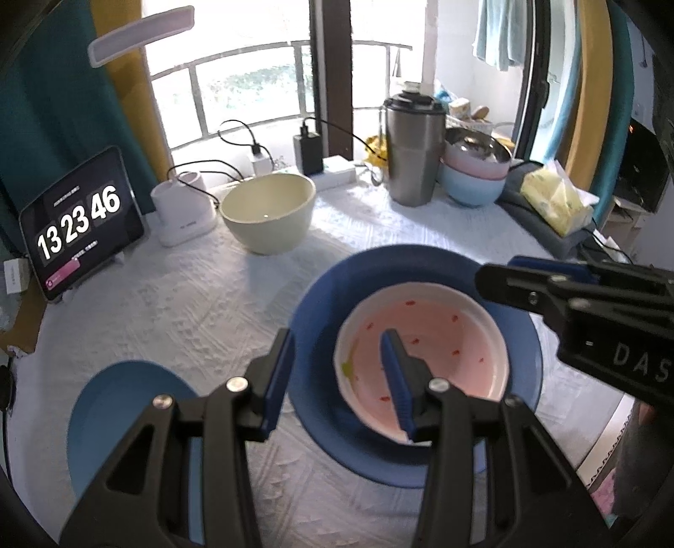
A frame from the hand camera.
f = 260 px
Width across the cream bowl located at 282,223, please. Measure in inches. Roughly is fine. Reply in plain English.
To fit around the cream bowl located at 282,223, the fingers should spread 4 inches.
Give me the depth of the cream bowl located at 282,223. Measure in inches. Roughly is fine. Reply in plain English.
From the viewpoint of this photo, the cream bowl located at 282,223 is 10 inches away.
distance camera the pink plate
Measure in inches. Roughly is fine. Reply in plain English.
From where the picture was taken, the pink plate is about 8 inches away.
